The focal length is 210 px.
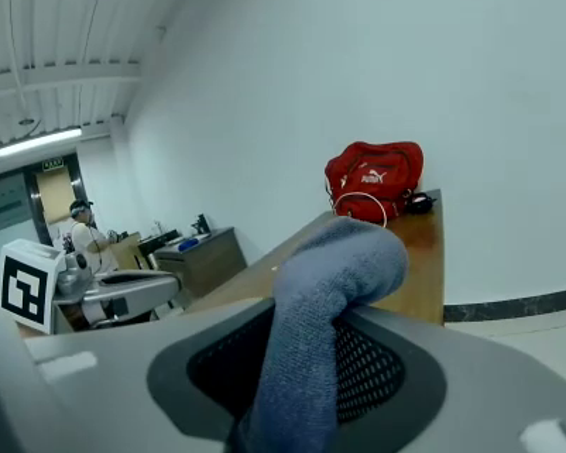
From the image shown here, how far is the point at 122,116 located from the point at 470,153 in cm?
420.8

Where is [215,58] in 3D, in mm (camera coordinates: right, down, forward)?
(-510, -1167, 1220)

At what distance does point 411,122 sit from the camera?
0.714 m

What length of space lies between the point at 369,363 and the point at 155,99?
2.723 metres

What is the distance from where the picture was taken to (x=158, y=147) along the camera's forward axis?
2.152 meters

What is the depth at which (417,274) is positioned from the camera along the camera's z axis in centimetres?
36.1

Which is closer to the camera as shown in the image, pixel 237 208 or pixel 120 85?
pixel 237 208

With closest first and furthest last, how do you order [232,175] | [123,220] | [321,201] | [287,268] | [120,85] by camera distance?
[287,268] < [321,201] < [232,175] < [120,85] < [123,220]

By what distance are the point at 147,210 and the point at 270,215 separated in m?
2.531

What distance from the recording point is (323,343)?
0.084 m

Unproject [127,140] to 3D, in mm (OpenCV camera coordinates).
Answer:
(-2437, -1251, 2791)

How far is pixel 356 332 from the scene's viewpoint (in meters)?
0.077

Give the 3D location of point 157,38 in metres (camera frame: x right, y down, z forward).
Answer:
(-1.359, -1.865, 1.554)

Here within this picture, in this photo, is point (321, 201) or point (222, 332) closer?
point (222, 332)

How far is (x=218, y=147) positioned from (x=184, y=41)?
3.400 ft

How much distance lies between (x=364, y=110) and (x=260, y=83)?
0.657 meters

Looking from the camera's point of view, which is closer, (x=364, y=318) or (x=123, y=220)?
(x=364, y=318)

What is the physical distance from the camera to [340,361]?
0.286 feet

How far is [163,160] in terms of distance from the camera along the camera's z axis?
2.160 m

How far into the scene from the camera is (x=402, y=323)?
7.4 cm

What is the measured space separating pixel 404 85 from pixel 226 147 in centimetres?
120.6

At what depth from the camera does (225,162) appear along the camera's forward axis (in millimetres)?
1535

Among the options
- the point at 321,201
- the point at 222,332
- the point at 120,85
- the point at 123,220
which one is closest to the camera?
the point at 222,332
